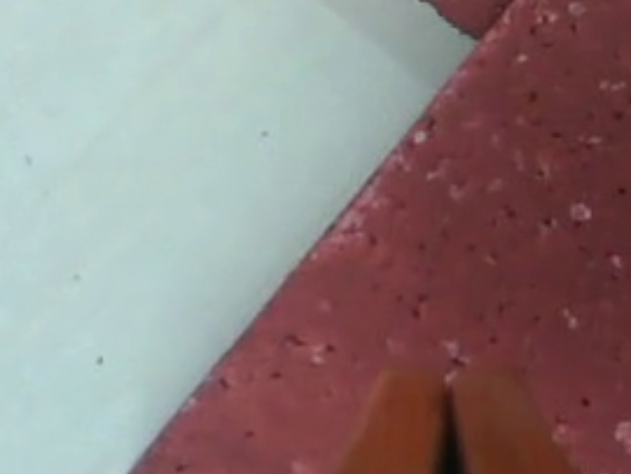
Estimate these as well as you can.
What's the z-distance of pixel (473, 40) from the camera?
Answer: Roughly 0.243m.
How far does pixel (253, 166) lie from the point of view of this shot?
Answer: 0.234m or so.
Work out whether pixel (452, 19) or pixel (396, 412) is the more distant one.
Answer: Pixel (452, 19) is the farther one.
